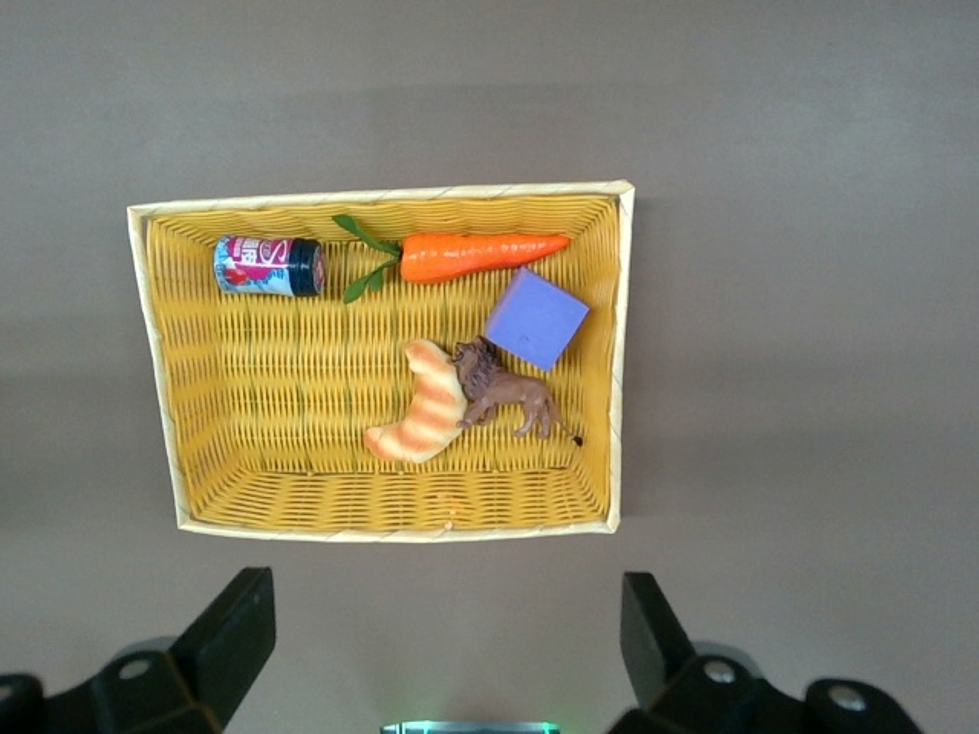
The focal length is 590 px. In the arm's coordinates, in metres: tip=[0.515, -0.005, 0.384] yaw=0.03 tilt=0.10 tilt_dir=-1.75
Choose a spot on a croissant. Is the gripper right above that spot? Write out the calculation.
Croissant: pixel (430, 427)
Going straight down, the gripper lands at: (485, 349)
Gap right in the picture ≈ -0.049 m
Gap up in the picture ≈ -0.067 m
Picture right, in the arm's axes = (cos(yaw), sin(yaw)) = (cos(0.03), sin(0.03)) = (1.000, 0.030)
Picture up, in the arm's axes = (-sin(yaw), cos(yaw)) = (-0.030, 1.000)
Move = gap right × picture right + gap up × picture up = -0.049 × (1.000, 0.030) + (-0.067) × (-0.030, 1.000) = (-0.047, -0.068) m
Target = tip + move = (0.515, -0.005) + (-0.047, -0.068) = (0.468, -0.073) m
Distance to move = √((-0.047)² + (-0.068)²) = 0.083 m
Lined up (within 0.02 m)? 0.083 ≥ 0.02, so no
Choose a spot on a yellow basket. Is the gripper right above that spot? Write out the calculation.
Yellow basket: pixel (273, 383)
Going straight down, the gripper lands at: (485, 349)
Gap right in the picture ≈ -0.197 m
Gap up in the picture ≈ -0.033 m
Picture right, in the arm's axes = (cos(yaw), sin(yaw)) = (cos(0.03), sin(0.03)) = (1.000, 0.030)
Picture up, in the arm's axes = (-sin(yaw), cos(yaw)) = (-0.030, 1.000)
Move = gap right × picture right + gap up × picture up = -0.197 × (1.000, 0.030) + (-0.033) × (-0.030, 1.000) = (-0.196, -0.039) m
Target = tip + move = (0.515, -0.005) + (-0.196, -0.039) = (0.319, -0.044) m
Distance to move = √((-0.196)² + (-0.039)²) = 0.200 m
Lined up (within 0.02 m)? 0.200 ≥ 0.02, so no
